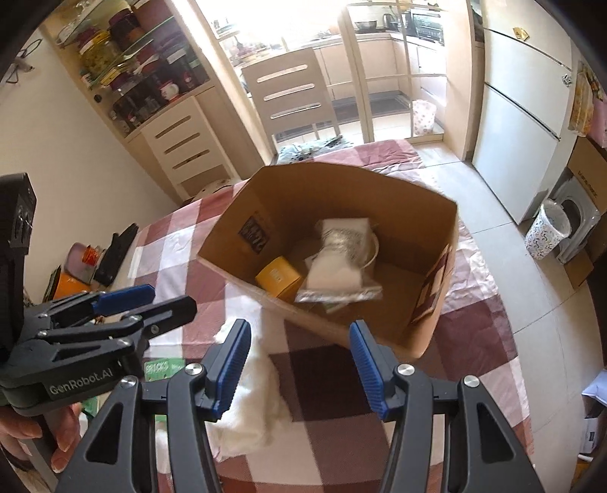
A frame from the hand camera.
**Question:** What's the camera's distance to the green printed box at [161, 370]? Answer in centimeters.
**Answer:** 30.3 cm.

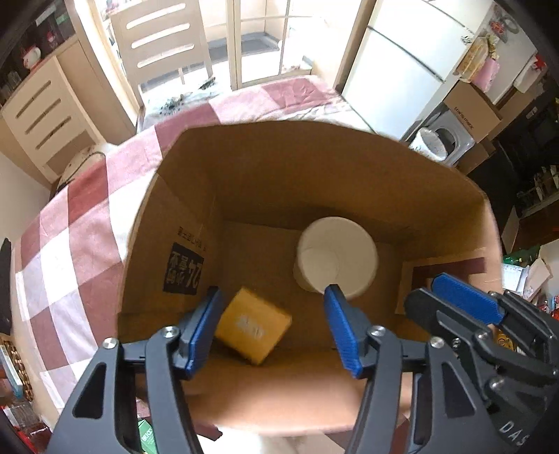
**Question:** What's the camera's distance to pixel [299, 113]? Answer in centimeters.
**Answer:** 36.3 cm.

